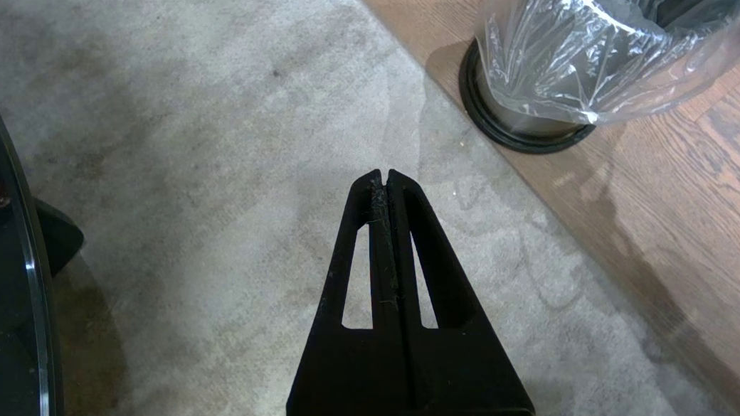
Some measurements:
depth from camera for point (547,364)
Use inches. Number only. 26.3
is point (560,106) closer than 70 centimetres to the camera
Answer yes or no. yes
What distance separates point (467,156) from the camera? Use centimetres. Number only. 72.3
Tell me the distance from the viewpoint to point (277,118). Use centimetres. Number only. 72.2
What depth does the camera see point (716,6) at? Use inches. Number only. 18.2
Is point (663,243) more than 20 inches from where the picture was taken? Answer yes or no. yes
